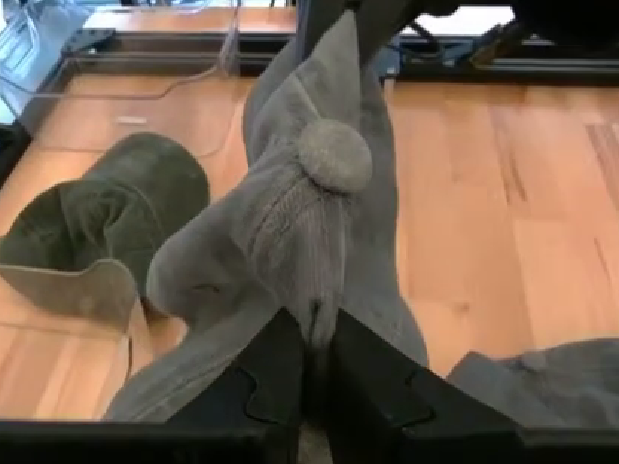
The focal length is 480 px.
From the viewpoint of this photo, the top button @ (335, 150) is 11.3 cm away.
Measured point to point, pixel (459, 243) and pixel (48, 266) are 37.1 cm apart.
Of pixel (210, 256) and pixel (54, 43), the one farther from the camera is pixel (54, 43).
